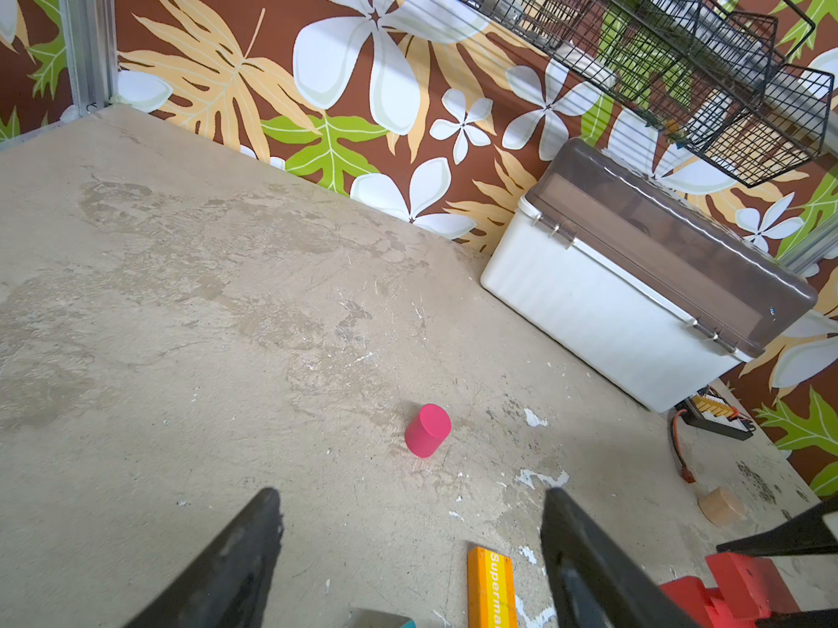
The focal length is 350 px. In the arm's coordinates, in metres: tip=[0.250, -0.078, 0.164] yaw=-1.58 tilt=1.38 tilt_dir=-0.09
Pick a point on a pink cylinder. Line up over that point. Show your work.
Pink cylinder: at (430, 428)
Going straight down, the gripper lands: below the picture
Error right in the picture ≈ 0.077 m
Error up in the picture ≈ 0.125 m
Picture right, in the arm's axes = (cos(yaw), sin(yaw)) = (cos(-1.58), sin(-1.58)) = (-0.009, -1.000)
Picture up, in the arm's axes = (-sin(yaw), cos(yaw)) = (1.000, -0.009)
Move = error right × picture right + error up × picture up = 0.077 × (-0.009, -1.000) + 0.125 × (1.000, -0.009) = (0.124, -0.078) m
New position = tip + move = (0.250, -0.078) + (0.124, -0.078) = (0.374, -0.156) m
Length of the move = √(0.124² + (-0.078)²) = 0.146 m
Lined up to begin with (within 0.02 m)? 0.146 ≥ 0.02, so no
